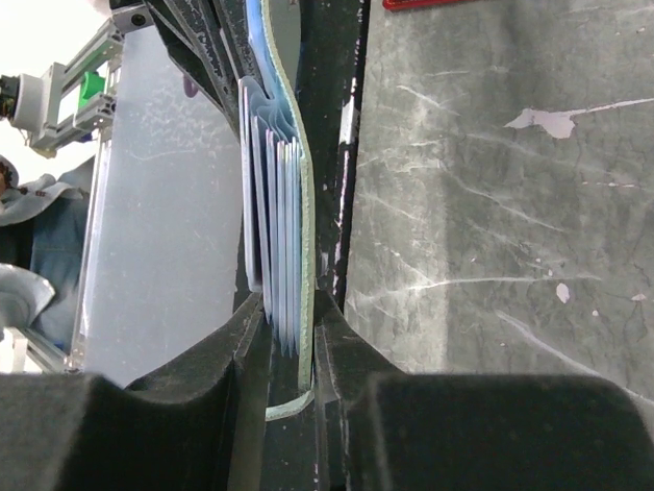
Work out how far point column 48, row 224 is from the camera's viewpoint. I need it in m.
0.979 meters
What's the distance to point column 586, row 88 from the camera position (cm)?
21.2 centimeters
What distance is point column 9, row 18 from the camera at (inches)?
78.8 inches
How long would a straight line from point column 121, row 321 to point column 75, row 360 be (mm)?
170 millimeters
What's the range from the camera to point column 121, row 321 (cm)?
56.6 centimeters
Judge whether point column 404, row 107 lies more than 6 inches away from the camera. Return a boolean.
true
